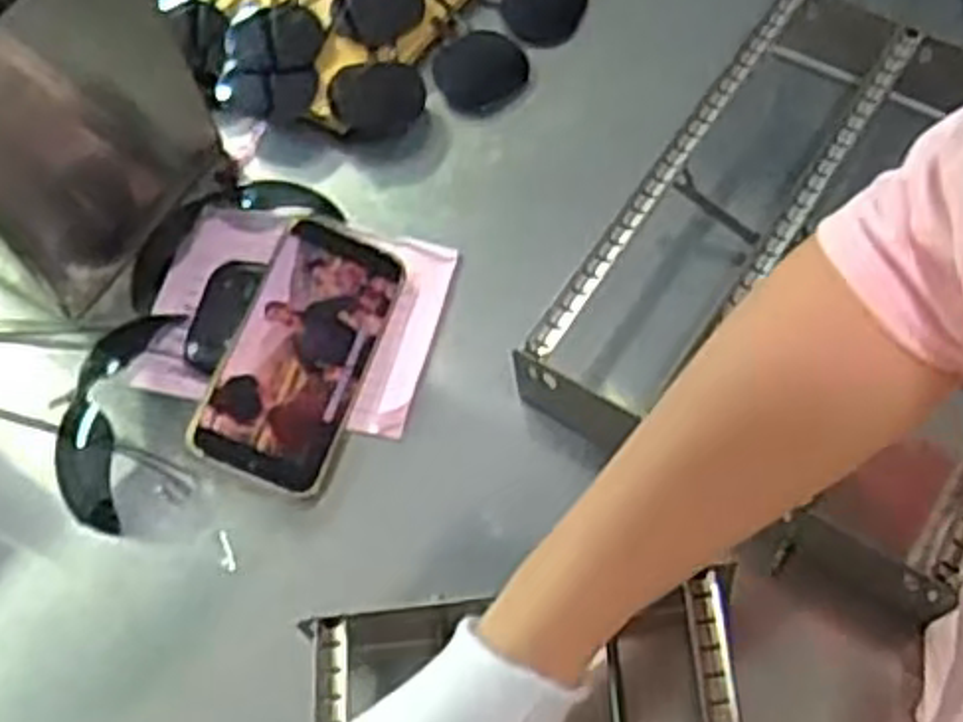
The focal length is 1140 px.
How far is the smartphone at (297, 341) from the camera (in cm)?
64.9
